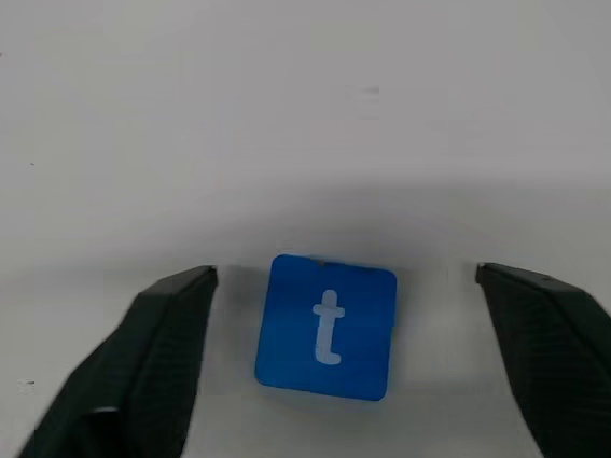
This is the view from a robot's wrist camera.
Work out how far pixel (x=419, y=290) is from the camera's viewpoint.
Pixel (x=419, y=290) appears at a camera distance of 4.8 inches.

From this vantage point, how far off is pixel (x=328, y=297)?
Measured from the camera, pixel (x=328, y=297) is 4.3 inches away.

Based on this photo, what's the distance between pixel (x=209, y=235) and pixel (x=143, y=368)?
Between pixel (x=209, y=235) and pixel (x=143, y=368), the distance is 2.8 inches.

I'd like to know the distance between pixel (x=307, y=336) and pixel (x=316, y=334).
Between pixel (x=307, y=336) and pixel (x=316, y=334), the distance is 0.1 inches.

